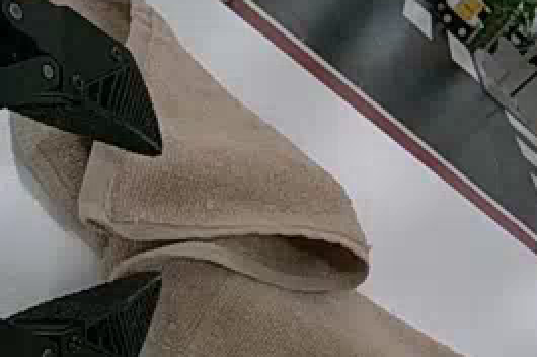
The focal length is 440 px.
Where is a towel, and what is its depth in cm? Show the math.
Location: (225, 213)
Endpoints: (145, 356), (335, 183)
Apparent size = sqrt((335 - 145)**2 + (356 - 183)**2) = 257 px
Physical size ~ 14.6 cm
Depth = focal length * physical size / apparent size = 440 * 14.6 / 257 = 25.0 cm
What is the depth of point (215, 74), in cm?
40.1
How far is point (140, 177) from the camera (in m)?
0.22
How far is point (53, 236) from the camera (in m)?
0.21
